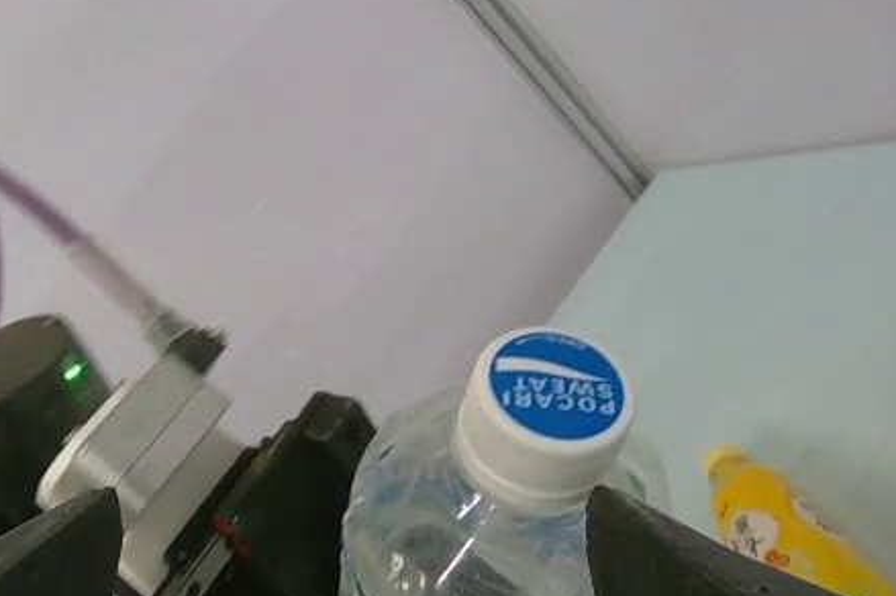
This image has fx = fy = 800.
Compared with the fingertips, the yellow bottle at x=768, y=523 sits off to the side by 24cm right.
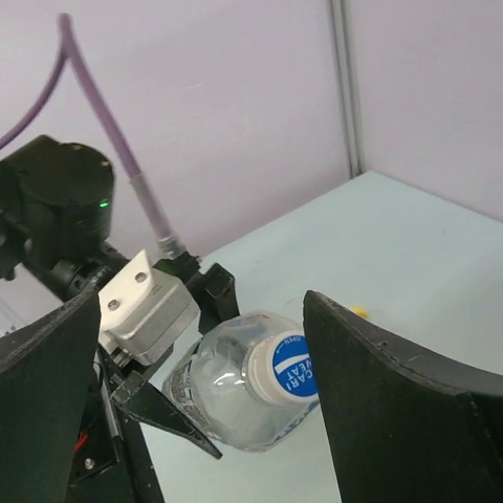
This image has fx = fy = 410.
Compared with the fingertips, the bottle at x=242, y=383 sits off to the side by 2cm right.
